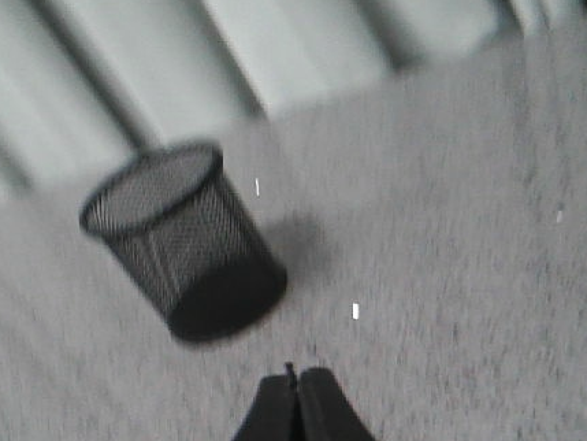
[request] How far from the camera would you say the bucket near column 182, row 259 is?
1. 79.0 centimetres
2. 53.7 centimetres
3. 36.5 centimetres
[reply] 3.
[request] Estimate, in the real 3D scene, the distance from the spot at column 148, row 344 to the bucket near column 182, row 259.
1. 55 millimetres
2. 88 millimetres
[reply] 2.
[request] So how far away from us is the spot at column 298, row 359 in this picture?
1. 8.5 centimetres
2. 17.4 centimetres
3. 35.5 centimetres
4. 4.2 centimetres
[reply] 3.
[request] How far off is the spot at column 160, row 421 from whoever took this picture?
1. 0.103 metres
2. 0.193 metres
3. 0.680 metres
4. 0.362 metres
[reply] 4.
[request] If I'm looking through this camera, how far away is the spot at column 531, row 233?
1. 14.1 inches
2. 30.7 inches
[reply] 1.
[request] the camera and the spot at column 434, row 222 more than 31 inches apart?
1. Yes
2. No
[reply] 2.
